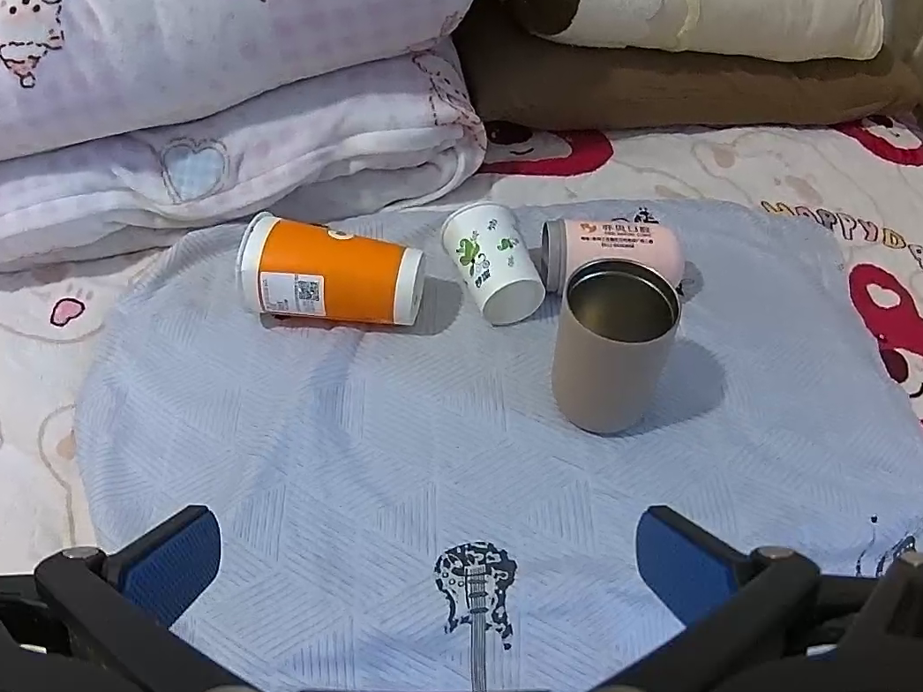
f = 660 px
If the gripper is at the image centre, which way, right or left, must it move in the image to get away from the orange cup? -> right
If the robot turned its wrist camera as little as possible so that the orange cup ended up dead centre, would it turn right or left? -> left
